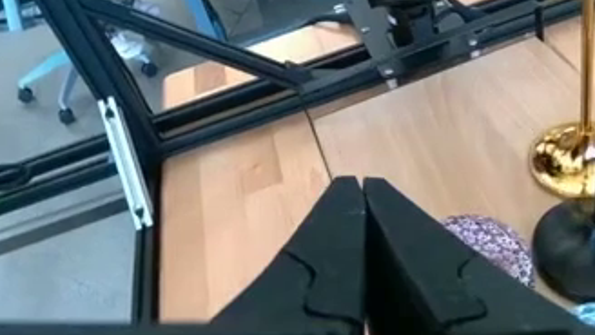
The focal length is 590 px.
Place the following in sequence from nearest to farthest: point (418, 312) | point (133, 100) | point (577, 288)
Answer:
point (418, 312)
point (577, 288)
point (133, 100)

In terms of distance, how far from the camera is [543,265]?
320 millimetres

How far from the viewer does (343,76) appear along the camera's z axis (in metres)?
0.706

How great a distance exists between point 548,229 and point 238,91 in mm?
498

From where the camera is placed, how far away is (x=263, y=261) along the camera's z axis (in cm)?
57.7

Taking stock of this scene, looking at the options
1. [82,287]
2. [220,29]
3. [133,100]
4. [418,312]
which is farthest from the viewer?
[220,29]

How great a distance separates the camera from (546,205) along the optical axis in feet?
1.155

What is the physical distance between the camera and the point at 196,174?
693mm

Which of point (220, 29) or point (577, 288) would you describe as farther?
point (220, 29)

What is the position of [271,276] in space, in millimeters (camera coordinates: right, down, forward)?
(-3, 12, 70)

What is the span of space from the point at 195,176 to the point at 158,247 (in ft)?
0.324

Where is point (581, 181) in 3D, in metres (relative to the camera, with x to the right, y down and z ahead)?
(0.166, 0.008, 0.343)

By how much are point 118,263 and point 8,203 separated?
1131 mm

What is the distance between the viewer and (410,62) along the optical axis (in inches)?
27.17

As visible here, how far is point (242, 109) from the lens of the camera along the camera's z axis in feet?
2.419

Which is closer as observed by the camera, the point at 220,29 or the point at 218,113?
the point at 218,113

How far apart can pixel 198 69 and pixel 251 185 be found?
28.3 centimetres

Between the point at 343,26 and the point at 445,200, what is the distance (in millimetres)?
493

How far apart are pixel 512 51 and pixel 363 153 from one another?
0.496ft

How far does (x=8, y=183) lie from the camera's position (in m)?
0.764

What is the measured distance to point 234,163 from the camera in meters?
0.689

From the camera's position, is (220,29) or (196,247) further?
(220,29)

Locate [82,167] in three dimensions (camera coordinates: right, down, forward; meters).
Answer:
(-0.270, -0.002, 0.750)
